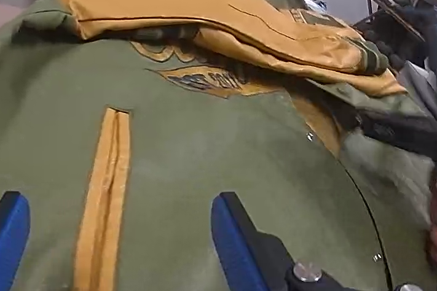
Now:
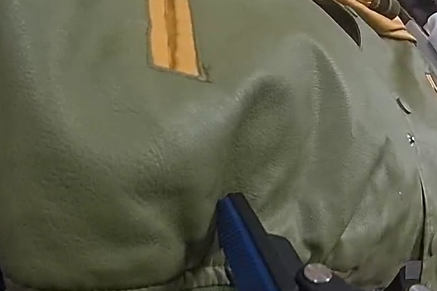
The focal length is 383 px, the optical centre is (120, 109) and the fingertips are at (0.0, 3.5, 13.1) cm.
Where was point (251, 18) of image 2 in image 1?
[186, 220]
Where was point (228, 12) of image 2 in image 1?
[160, 224]
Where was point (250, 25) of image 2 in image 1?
[183, 236]
